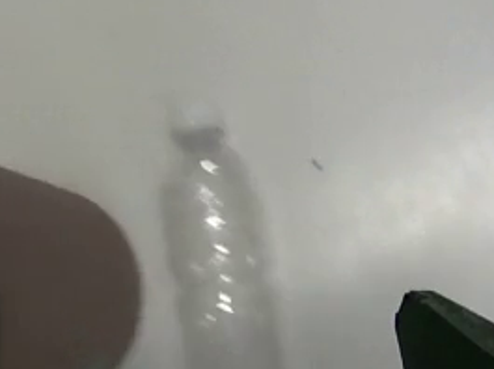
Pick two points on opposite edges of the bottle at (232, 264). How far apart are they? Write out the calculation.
Actual span ≈ 6.6 cm
Endpoints: (173, 273), (267, 259)
Span in the image = √((267 − 173)² + (273 − 259)²) = 95 px
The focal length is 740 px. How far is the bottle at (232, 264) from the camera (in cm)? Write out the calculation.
Distance from the camera = focal length × actual span ÷ span in the image = 740 × 6.6 ÷ 95 = 51.4 cm
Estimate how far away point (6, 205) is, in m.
0.335
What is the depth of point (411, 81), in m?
0.479
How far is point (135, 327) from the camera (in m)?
0.503
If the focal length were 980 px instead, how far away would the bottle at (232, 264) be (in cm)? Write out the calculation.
Distance from the camera = focal length × actual span ÷ span in the image = 980 × 6.6 ÷ 95 = 68.1 cm
